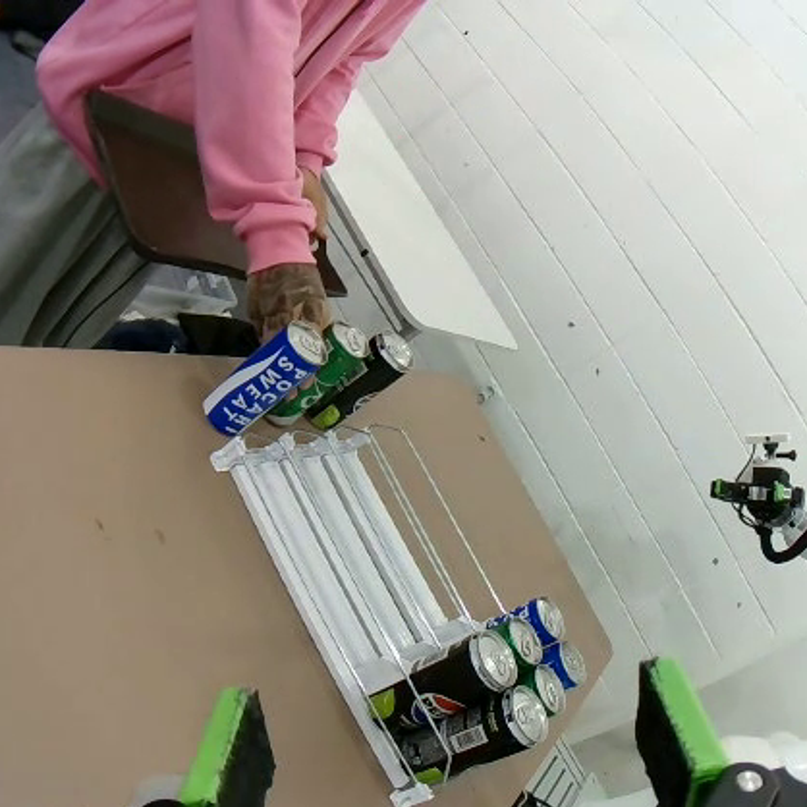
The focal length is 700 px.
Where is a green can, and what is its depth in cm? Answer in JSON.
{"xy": [344, 367], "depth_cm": 69.6}
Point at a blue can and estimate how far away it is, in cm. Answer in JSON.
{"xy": [288, 358], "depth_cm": 61.9}
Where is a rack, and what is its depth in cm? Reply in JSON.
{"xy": [352, 549], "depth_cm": 73.5}
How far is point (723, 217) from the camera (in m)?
1.963
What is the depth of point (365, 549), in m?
0.762
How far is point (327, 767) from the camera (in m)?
0.554
